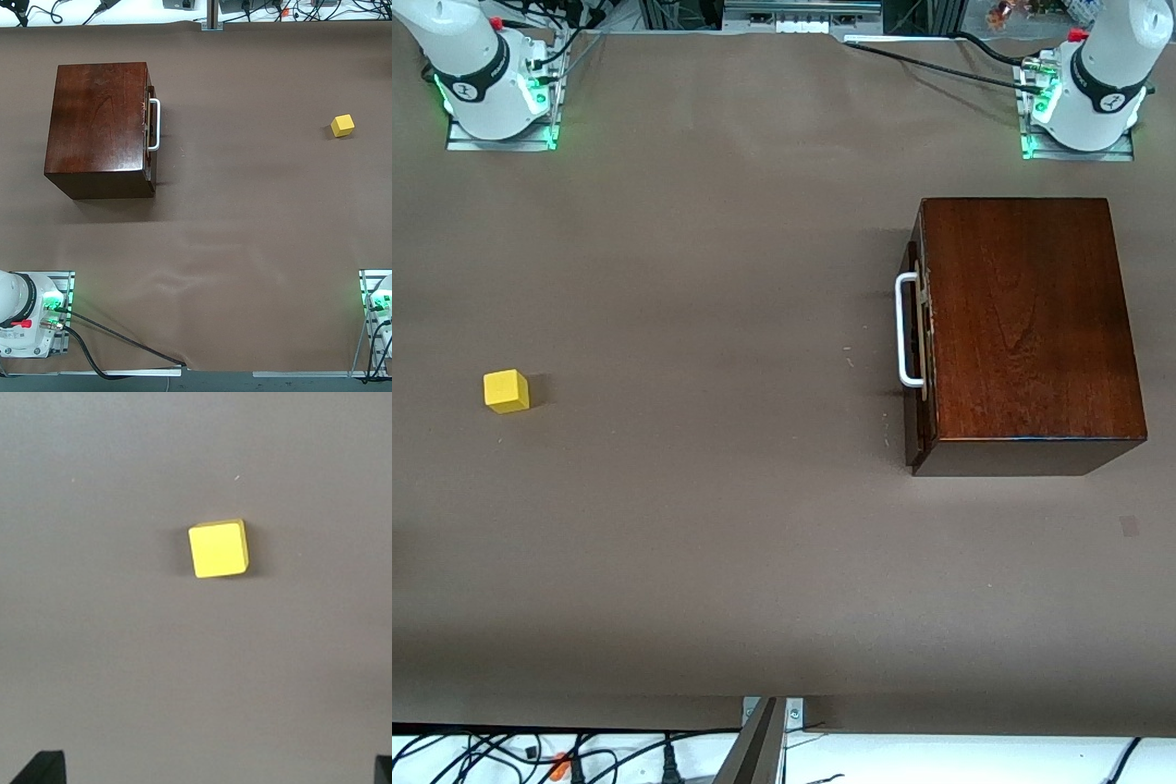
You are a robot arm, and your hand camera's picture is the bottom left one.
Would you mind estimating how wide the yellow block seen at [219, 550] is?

5.5 cm

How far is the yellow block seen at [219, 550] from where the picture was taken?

50.5 cm.

